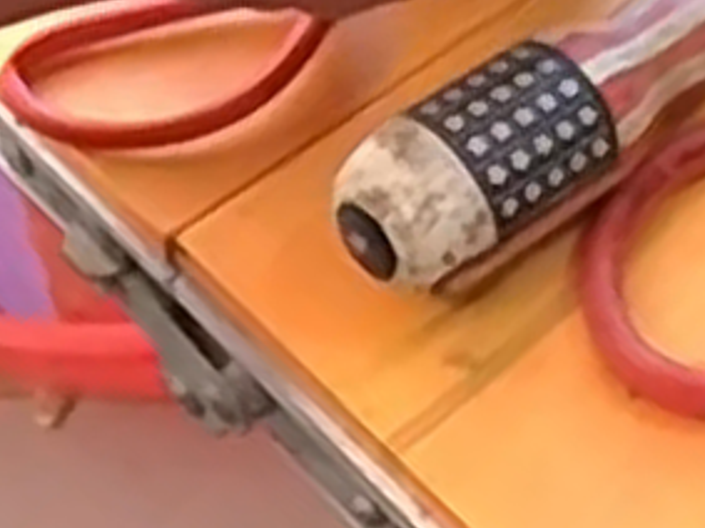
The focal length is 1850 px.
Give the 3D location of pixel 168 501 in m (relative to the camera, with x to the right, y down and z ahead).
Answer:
(-0.093, 0.120, 0.943)

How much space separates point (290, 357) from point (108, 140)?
6.0cm

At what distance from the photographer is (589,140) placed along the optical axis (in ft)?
1.136

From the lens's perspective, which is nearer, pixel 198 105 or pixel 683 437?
pixel 683 437

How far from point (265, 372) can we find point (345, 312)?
0.067 ft

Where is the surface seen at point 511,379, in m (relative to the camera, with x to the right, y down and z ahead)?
(0.030, 0.022, 0.352)

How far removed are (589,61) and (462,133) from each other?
33mm

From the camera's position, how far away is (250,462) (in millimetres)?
949

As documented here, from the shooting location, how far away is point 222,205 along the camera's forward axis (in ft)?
1.220

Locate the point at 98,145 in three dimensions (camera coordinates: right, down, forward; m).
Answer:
(-0.051, -0.024, 0.377)

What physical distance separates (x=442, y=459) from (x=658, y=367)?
45mm

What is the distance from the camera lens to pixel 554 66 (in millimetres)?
348

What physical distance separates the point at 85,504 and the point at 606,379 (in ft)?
2.060

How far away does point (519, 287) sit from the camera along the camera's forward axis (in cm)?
36.3

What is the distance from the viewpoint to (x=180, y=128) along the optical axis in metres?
0.378

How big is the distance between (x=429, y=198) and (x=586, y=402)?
5.3 centimetres

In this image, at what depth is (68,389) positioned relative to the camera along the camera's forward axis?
0.973 m

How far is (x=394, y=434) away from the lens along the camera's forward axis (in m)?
0.345

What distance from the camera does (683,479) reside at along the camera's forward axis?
340mm
